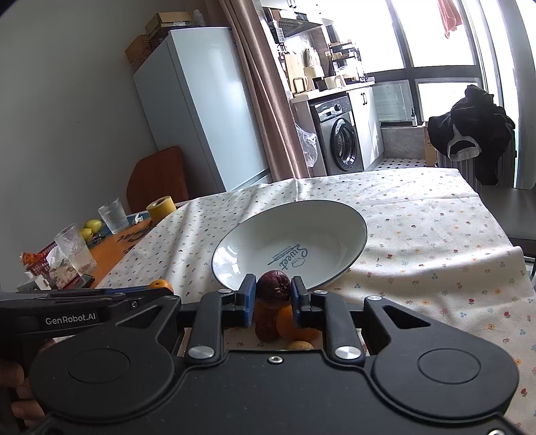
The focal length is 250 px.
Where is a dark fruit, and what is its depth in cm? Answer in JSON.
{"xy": [274, 284], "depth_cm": 13.3}
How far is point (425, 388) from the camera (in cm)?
3.8
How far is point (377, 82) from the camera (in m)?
2.317
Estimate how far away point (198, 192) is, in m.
1.276
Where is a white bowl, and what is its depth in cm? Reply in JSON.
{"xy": [313, 239], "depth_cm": 35.5}
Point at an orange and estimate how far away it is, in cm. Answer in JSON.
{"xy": [285, 327], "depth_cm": 21.4}
